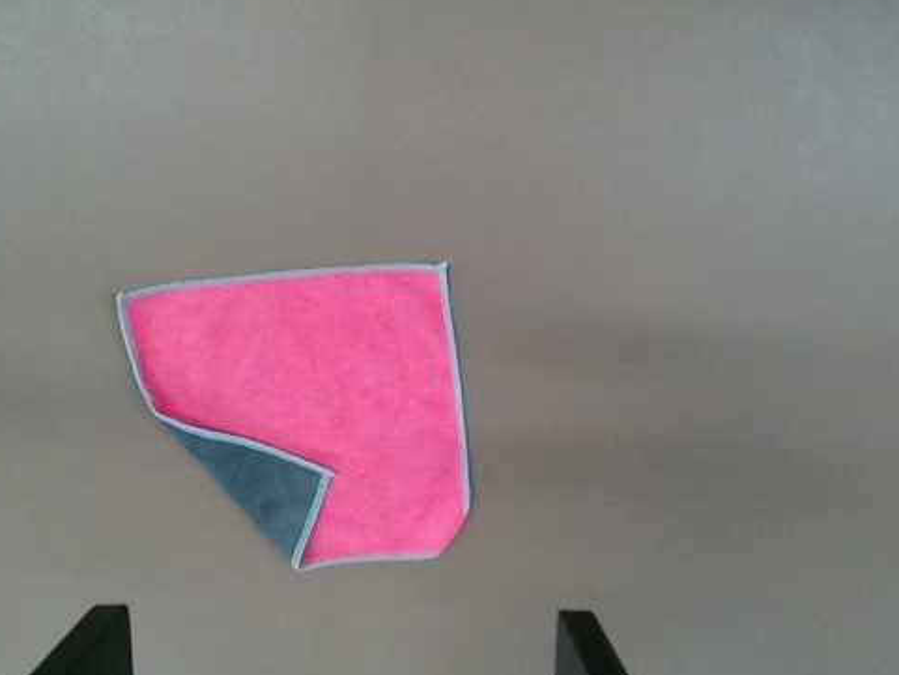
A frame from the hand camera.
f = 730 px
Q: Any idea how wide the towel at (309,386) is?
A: 224 millimetres
